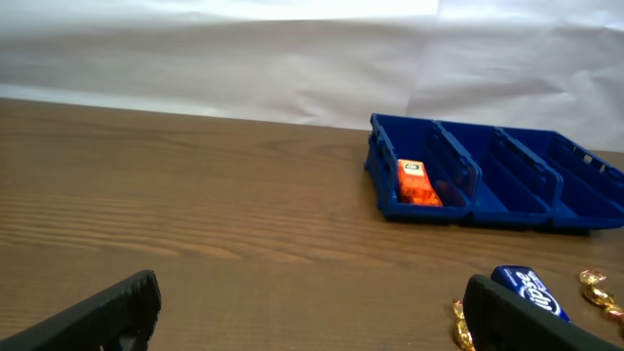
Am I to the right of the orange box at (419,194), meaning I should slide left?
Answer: nope
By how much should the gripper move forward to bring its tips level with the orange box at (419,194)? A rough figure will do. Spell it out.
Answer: eleven inches
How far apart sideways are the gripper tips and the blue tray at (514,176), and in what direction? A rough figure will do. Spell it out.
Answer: right ten inches
